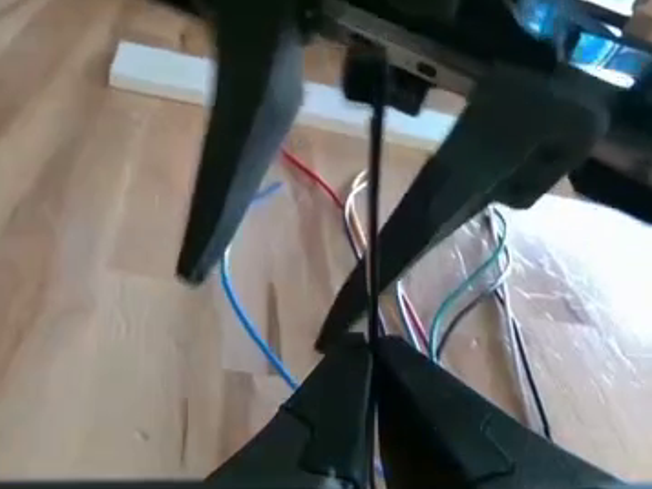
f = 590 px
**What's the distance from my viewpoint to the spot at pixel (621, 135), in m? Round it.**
I'd estimate 0.15m.

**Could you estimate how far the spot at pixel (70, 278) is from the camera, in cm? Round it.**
It's roughly 21cm from the lens.

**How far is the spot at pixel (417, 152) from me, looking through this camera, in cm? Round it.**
The camera is 38cm from the spot at pixel (417, 152).

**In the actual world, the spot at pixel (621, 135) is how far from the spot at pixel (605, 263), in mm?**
Looks like 205mm.

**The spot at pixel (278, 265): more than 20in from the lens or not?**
no

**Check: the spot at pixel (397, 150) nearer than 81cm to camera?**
yes

